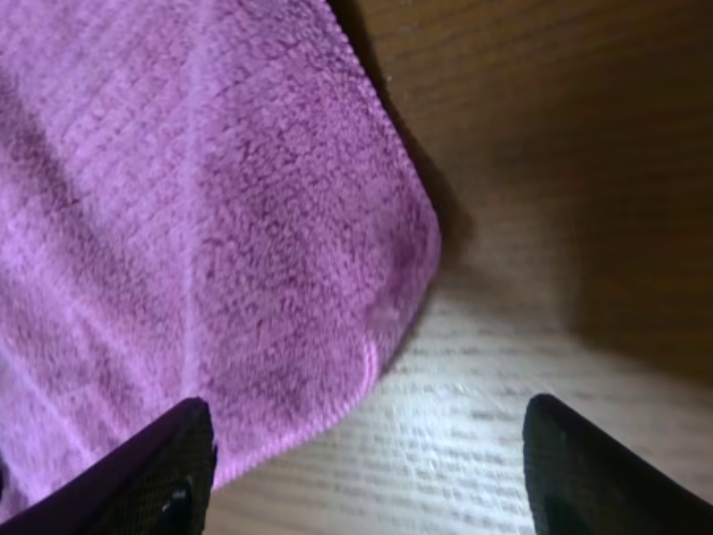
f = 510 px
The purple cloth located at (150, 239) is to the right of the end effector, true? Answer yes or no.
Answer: no
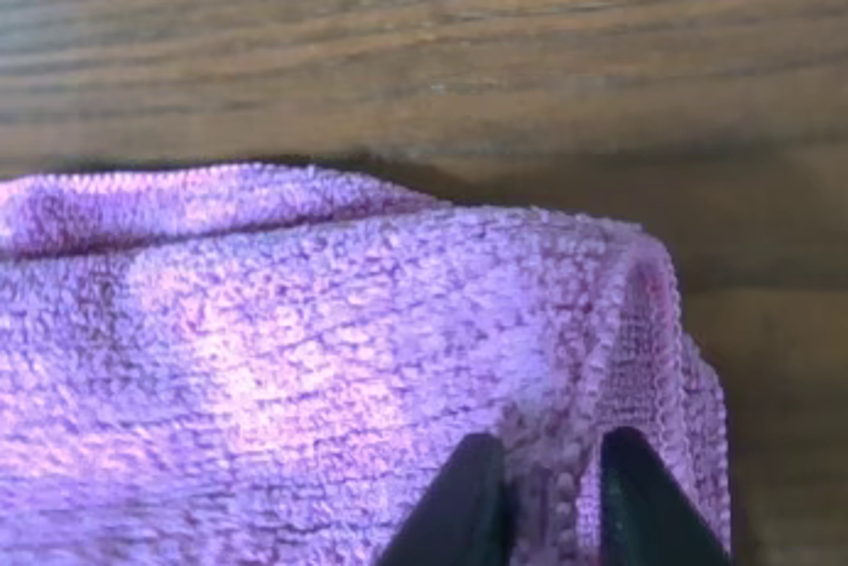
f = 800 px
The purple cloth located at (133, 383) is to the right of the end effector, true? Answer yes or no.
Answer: no
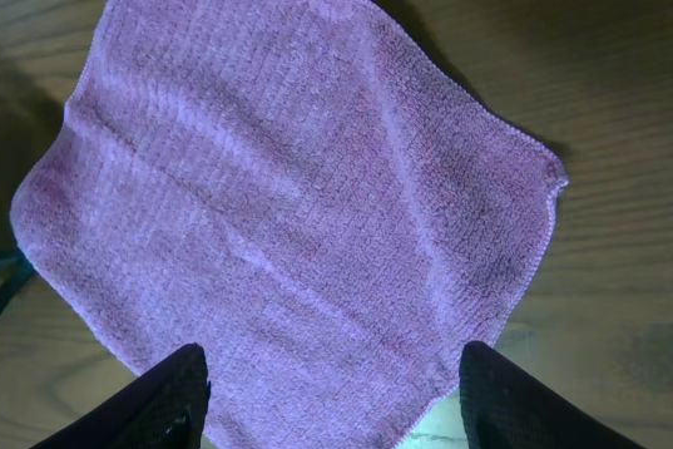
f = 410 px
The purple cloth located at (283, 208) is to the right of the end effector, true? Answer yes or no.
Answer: no
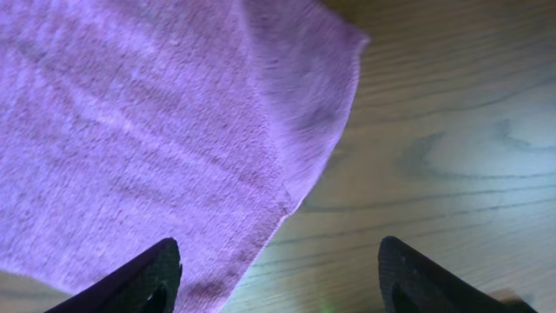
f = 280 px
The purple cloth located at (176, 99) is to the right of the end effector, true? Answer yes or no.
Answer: no
